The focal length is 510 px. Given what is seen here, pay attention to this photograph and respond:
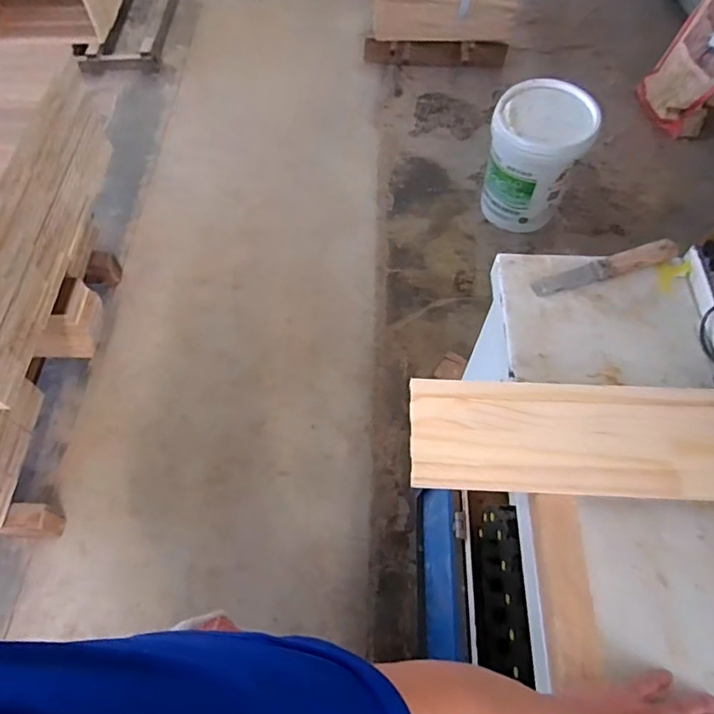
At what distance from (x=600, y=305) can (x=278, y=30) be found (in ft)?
7.970

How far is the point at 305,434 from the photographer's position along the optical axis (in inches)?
57.03

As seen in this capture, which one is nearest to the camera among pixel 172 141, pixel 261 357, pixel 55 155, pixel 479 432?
pixel 479 432

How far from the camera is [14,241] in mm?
1022

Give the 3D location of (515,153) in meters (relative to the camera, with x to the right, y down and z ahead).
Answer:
(0.475, -0.609, 1.628)

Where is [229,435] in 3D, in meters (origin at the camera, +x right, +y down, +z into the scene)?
(-0.373, 0.230, 1.467)

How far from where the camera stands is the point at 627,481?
0.519 metres

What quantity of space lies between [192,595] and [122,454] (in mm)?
458

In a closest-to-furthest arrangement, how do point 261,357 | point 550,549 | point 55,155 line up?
point 550,549
point 55,155
point 261,357

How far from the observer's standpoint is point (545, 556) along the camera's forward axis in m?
0.501

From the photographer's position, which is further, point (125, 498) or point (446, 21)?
point (446, 21)

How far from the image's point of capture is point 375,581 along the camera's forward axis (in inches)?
49.49

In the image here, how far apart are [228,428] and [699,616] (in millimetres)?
1213

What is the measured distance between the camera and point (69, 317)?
1.279 meters

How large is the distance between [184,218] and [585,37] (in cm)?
190.4

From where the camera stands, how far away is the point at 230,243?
1.843 meters

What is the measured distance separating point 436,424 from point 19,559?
4.068 ft

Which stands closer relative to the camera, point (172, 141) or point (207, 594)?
point (207, 594)

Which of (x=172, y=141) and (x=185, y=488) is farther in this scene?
(x=172, y=141)

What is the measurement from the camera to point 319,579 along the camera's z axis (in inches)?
50.25

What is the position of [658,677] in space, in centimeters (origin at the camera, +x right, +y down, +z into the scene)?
(27.1, 29.0, 45.7)

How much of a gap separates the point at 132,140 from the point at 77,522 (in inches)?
61.24

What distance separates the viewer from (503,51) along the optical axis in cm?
214.7
